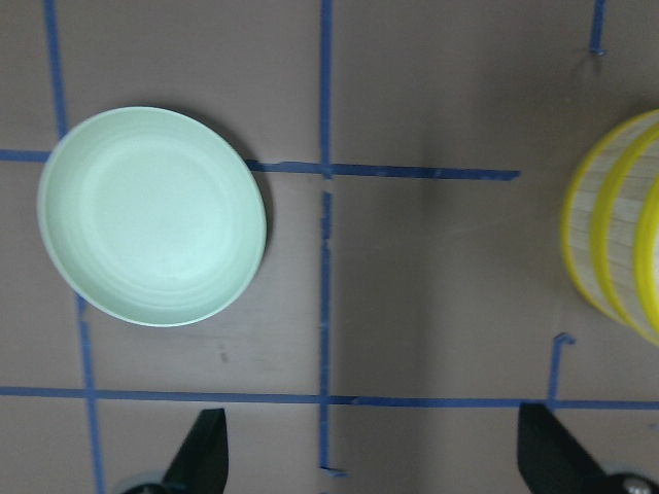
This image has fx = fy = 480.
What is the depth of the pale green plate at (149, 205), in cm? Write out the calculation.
Real span ≈ 20.4 cm
Edges: (68, 134), (234, 300)
Apparent span = √((234 − 68)² + (300 − 134)²) = 235 px
Distance = focal length × real span / apparent span = 480 × 20.4 / 235 = 41.7 cm
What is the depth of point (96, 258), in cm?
45.6
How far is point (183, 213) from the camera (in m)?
0.453
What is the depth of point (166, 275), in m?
0.465
